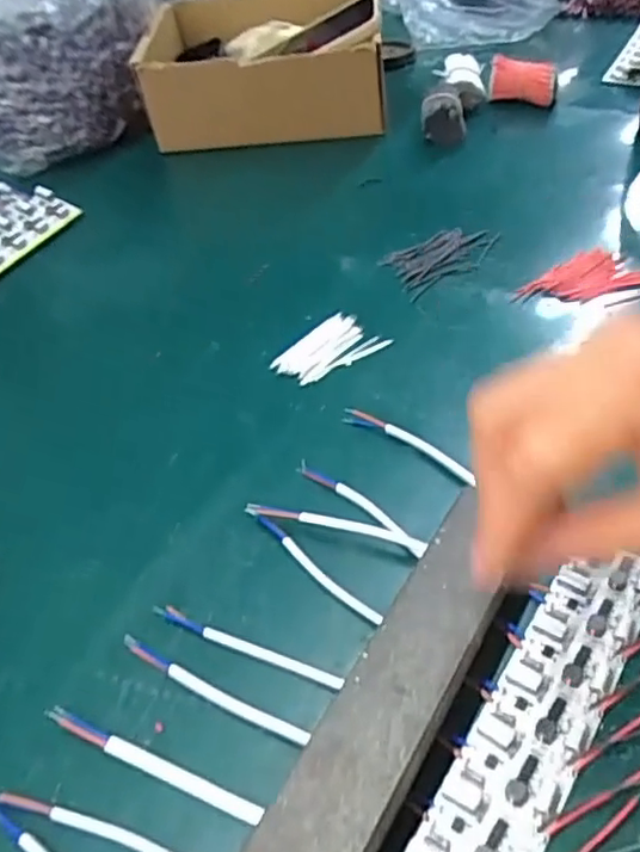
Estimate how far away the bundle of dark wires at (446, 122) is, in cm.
64.9
